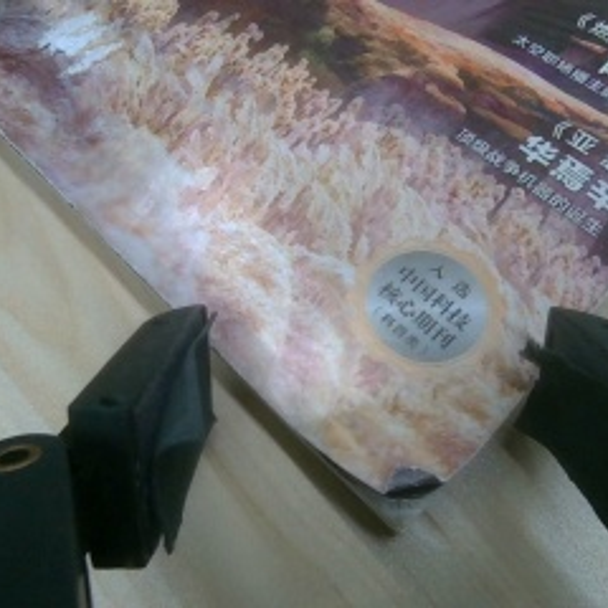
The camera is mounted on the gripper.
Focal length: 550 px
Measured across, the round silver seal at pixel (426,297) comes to 2.1 cm.
